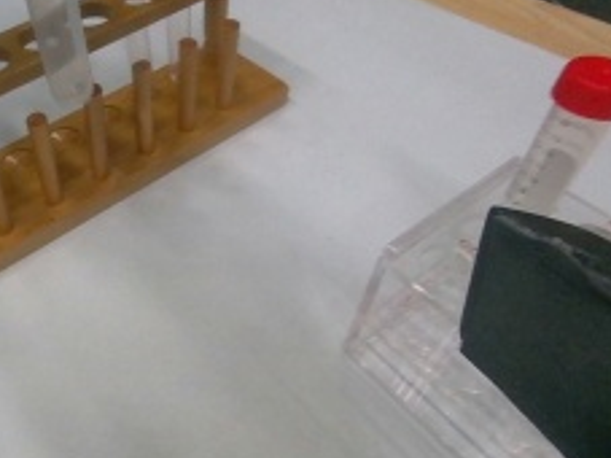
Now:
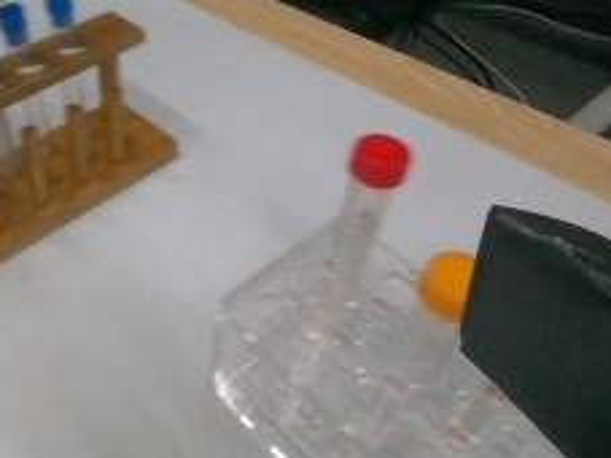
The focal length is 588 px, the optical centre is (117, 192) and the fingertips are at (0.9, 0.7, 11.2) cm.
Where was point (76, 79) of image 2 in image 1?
[183, 14]
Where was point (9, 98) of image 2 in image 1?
[116, 31]
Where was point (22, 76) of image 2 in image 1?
[131, 8]
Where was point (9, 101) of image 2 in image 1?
[116, 34]
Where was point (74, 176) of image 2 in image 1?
[180, 120]
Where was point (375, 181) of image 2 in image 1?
[593, 111]
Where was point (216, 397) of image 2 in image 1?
[356, 358]
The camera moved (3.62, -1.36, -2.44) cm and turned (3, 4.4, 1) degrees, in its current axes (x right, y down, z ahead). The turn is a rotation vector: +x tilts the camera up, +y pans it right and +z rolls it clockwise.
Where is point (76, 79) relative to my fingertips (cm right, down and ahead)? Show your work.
Match in image 1: (183, 14)
Lens distortion: small
With the camera's turn undone = (183, 14) rotated by (-3, -4.4, -1) degrees = (134, 47)
Shift in x = 134 - 76 = 58 px
Pixels from centre = 134 - 117 = 17 px
Depth = (focal length * move right - pixels from centre * move ahead) / shift = (588 * 3.62 - 17 * (-2.44)) / 58 = (2128.56 - (-41.48)) / 58 = 2170.04 / 58 = 37.4 cm
Right of the camera = (x - centre x) * depth / focal length = (76 - 117) * 37.4 / 588 = -2.6 cm
Down from the camera = (y - centre y) * depth / focal length = (79 - 192) * 37.4 / 588 = -7.2 cm
From the fingertips = (right, down, depth) - fingertips = (-2.6, -7.2, 37.4) - (0.9, 0.7, 11.2) = (-3.5, -7.9, 26.2) cm
Is that point where the fingertips would close? no
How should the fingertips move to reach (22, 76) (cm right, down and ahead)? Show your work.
Match in image 1: (131, 8)
Lens distortion: small
With the camera's turn undone = (131, 8) rotated by (-3, -4.4, -1) degrees = (83, 41)
Shift in x = 83 - 22 = 61 px
Pixels from centre = 83 - 117 = -34 px
Depth = (focal length * move right - pixels from centre * move ahead) / shift = (588 * 3.62 - (-34) * (-2.44)) / 61 = (2128.56 - 82.96) / 61 = 2045.6 / 61 = 33.5 cm
Right of the camera = (x - centre x) * depth / focal length = (22 - 117) * 33.5 / 588 = -5.4 cm
Down from the camera = (y - centre y) * depth / focal length = (76 - 192) * 33.5 / 588 = -6.6 cm
From the fingertips = (right, down, depth) - fingertips = (-5.4, -6.6, 33.5) - (0.9, 0.7, 11.2) = (-6.3, -7.3, 22.3) cm
Is that point where the fingertips would close? no
